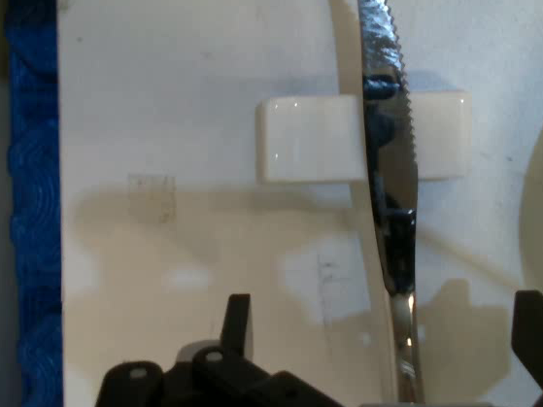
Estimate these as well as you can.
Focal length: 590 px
How much is the distance from the knife located at (391,219) to the point at (110,239)? In inches, please.
=> 4
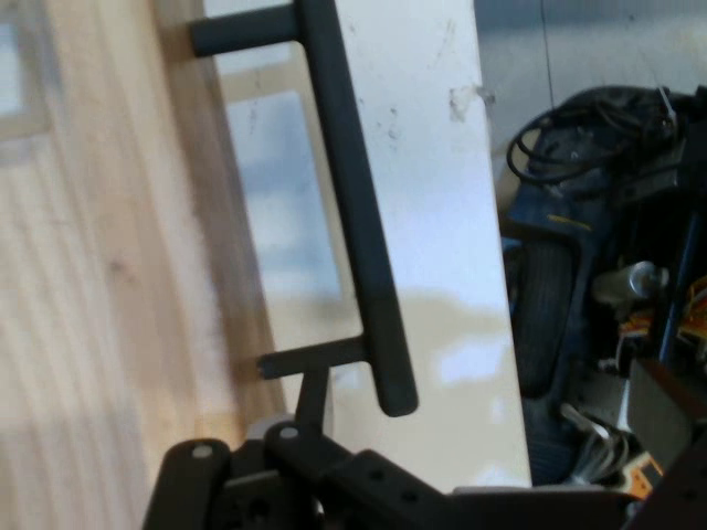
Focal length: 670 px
How much is the distance from the point at (113,137) to the handle located at (354,221)? In inches, please.
=> 3
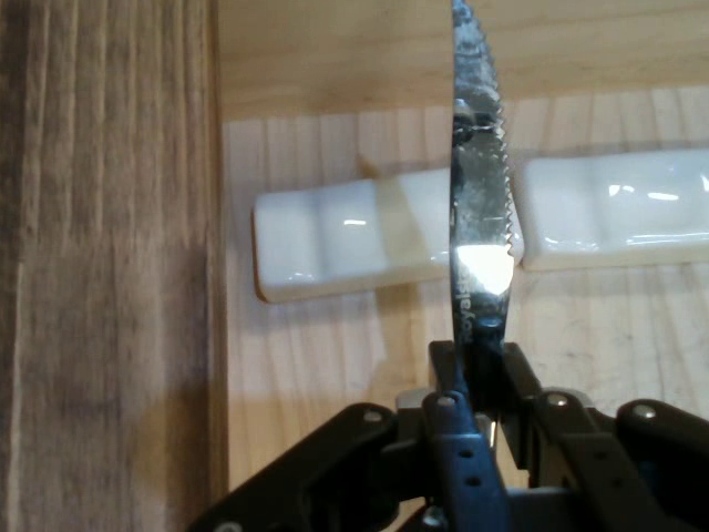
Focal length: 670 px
How much is the distance from the blade located at (482,198) to the point at (153,166)? In inches, please.
=> 3
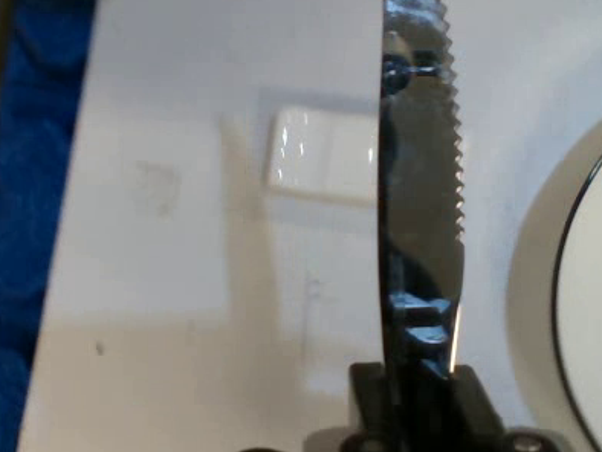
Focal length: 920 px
How much is the distance from the point at (479,180) to the serrated knife located at (419,151)? In inches, please.
=> 8
